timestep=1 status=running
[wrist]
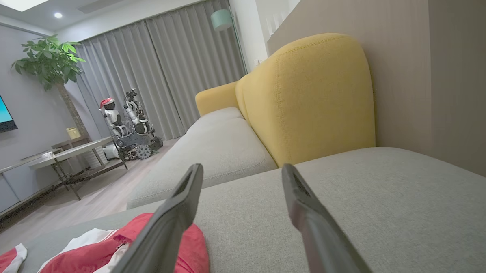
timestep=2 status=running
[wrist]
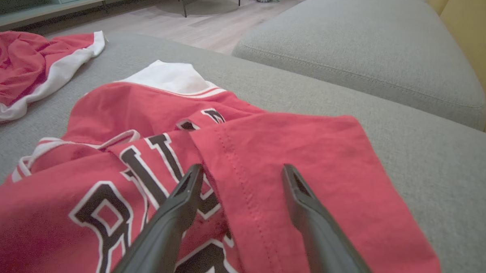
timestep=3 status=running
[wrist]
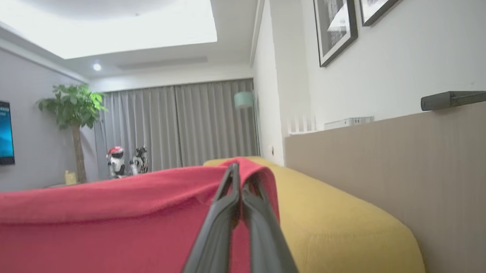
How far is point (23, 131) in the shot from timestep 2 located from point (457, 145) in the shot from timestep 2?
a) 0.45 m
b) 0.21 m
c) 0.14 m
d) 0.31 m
a) 0.45 m
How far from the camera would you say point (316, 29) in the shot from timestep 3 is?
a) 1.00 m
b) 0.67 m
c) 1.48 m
c) 1.48 m
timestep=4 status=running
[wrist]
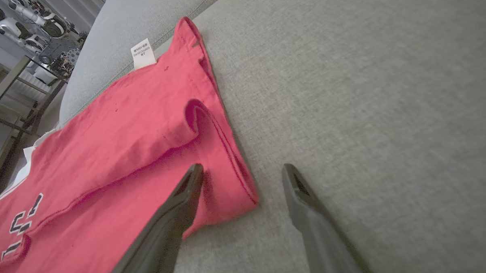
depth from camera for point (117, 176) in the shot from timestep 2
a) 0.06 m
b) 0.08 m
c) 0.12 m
c) 0.12 m
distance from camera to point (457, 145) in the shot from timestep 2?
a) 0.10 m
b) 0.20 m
b) 0.20 m
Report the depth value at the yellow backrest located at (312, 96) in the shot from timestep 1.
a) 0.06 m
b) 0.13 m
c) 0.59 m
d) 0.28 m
c) 0.59 m
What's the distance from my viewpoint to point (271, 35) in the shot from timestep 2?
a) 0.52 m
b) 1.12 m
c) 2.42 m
a) 0.52 m
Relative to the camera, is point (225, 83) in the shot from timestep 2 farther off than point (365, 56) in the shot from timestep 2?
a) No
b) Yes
a) No
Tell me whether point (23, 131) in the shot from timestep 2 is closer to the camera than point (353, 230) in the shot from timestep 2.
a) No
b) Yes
a) No
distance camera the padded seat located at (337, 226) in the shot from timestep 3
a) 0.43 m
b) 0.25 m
a) 0.43 m
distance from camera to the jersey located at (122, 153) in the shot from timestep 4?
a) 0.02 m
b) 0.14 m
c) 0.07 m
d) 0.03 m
b) 0.14 m
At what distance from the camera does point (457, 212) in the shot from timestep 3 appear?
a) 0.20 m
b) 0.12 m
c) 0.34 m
c) 0.34 m
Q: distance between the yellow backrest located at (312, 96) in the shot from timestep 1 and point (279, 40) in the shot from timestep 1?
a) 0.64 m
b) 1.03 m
b) 1.03 m
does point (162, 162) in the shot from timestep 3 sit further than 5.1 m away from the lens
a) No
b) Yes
a) No
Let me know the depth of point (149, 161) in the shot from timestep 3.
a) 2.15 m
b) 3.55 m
b) 3.55 m
